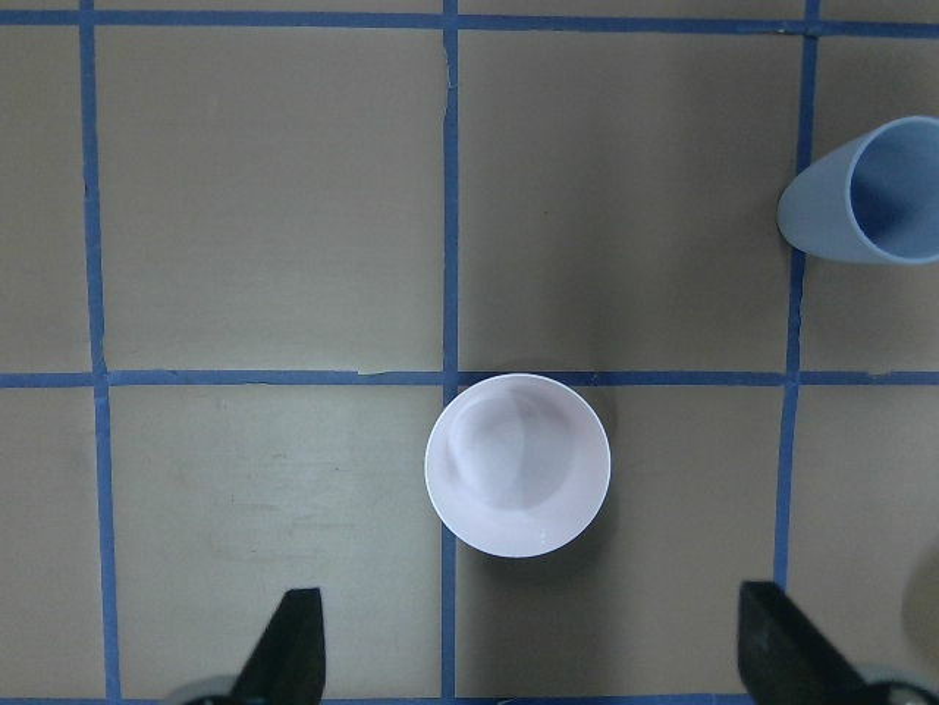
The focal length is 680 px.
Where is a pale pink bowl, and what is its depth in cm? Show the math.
Pixel: (515, 464)
Endpoints: (424, 466), (611, 466)
Size in the image = 611 - 424 = 187 px
Actual size ≈ 11.9 cm
Depth = focal length · actual size / size in the image = 680 · 11.9 / 187 = 43.3 cm
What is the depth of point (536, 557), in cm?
48.5
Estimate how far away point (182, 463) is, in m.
0.47
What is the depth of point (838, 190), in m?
0.38
